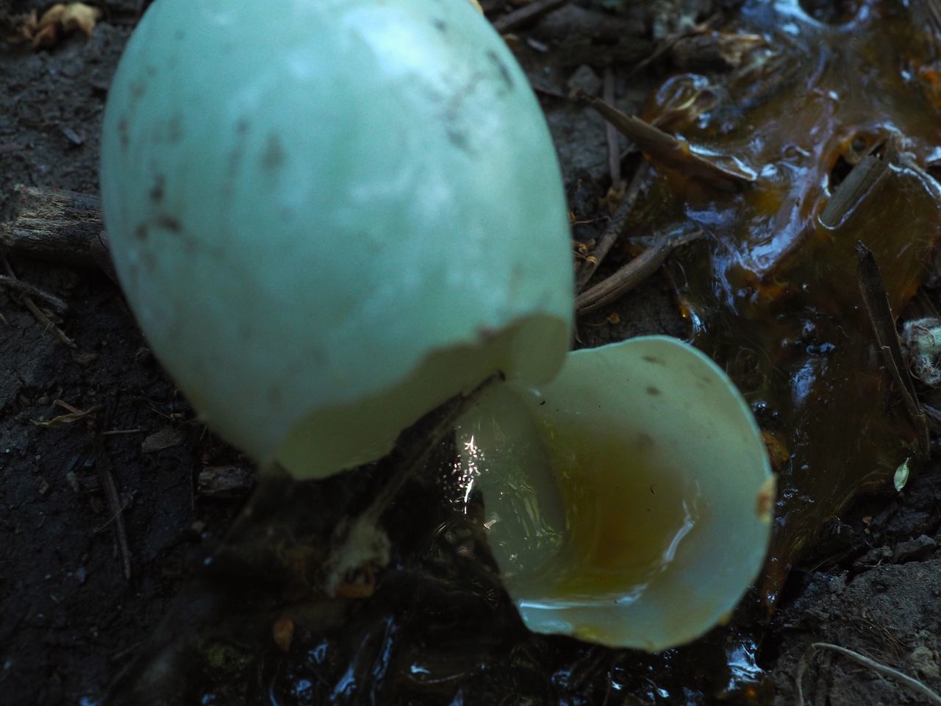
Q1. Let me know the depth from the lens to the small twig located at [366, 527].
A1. 0.122 meters.

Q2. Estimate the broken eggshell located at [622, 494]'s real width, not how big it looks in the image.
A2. 0.030 meters.

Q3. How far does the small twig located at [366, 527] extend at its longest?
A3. 0.027 meters.

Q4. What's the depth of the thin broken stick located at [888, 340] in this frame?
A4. 0.142 meters.

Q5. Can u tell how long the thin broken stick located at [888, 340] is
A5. 0.025 meters.

